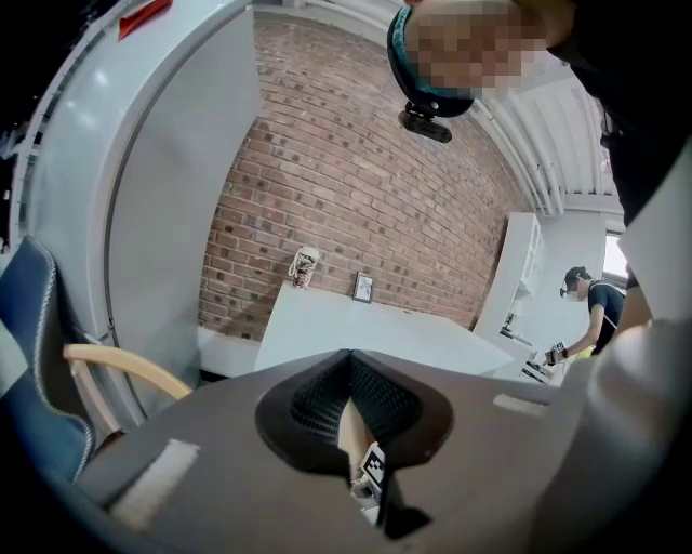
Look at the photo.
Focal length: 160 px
- How far away from the viewer does pixel (x=261, y=228) sit? Reply in plain English.
- Roughly 678 mm from the viewpoint.
- please estimate depth for pixel (x=331, y=325)
Reply in plain English.
- Roughly 486 mm.
- Which of these two is further from the camera: pixel (x=480, y=258), pixel (x=376, y=288)? Reply in plain English.
- Pixel (x=480, y=258).
- How much distance separates the camera from pixel (x=211, y=280)? Reply in plain English.
- About 655 mm from the camera.
- Where along the depth axis is pixel (x=256, y=251), counting from the camera? Reply in plain English.
- Maybe 696 mm.
- the depth at pixel (x=311, y=291)? Reply in plain English.
- 739 mm from the camera.
- How far apart, point to point, are pixel (x=261, y=228) and pixel (x=376, y=288)? Reply in plain English.
- I get 673 mm.
- Not the pixel distance, the real one: how far is pixel (x=211, y=280) from pixel (x=480, y=258)? Reply in plain English.
- About 1871 mm apart.
